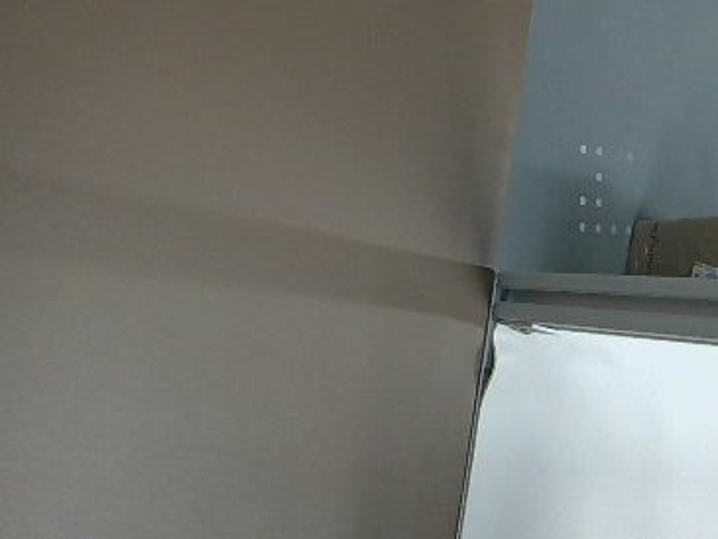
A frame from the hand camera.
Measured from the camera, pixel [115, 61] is 16.2 in away.
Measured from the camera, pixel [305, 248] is 19.2 in away.
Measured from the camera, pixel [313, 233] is 19.3 in away.
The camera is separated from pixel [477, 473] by 23.0 in.
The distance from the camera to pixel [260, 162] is 18.4 in.
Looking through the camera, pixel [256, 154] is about 18.3 in away.
